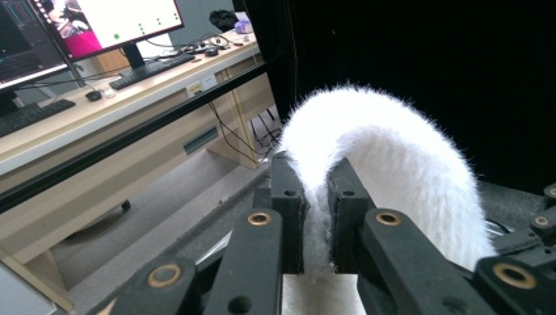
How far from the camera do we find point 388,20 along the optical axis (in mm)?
1170

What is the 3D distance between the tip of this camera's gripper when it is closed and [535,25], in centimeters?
120.4

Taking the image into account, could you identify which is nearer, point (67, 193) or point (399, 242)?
point (399, 242)

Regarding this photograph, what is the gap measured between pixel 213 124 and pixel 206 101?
0.463 meters

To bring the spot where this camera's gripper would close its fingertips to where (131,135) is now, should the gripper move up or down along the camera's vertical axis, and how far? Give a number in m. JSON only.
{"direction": "up", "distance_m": 0.080}

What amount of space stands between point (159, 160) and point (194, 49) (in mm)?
730

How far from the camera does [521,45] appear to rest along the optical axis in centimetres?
95.1

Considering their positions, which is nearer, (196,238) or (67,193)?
(67,193)

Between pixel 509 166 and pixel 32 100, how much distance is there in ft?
7.756

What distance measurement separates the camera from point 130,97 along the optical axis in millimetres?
1216

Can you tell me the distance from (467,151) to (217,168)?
1457 millimetres

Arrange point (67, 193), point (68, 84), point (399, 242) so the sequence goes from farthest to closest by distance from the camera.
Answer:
point (68, 84), point (67, 193), point (399, 242)

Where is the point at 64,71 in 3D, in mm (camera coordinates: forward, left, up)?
(1346, 1018, 411)

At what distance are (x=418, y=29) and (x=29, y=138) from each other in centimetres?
153.5

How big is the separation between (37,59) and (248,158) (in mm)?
1138

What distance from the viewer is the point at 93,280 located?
1.377 metres

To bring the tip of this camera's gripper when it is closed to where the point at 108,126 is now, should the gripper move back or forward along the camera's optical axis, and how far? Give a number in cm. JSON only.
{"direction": "forward", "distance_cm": 106.0}

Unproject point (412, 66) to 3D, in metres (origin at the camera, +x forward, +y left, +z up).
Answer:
(1.226, -0.580, 0.396)

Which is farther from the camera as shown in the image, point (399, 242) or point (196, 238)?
point (196, 238)

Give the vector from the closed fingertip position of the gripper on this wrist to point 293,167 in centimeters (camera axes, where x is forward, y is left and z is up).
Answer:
(-1.6, 0.5, 0.4)

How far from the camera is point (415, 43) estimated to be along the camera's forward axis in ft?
3.818

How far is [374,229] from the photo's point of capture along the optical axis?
0.220ft

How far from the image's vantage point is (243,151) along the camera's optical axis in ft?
6.019

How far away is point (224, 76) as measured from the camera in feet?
5.013

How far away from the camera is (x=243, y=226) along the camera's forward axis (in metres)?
0.069

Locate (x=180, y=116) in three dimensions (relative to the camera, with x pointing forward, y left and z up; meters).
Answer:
(1.053, 0.363, 0.154)

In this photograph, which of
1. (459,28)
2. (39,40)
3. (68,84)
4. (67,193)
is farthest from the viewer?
(68,84)
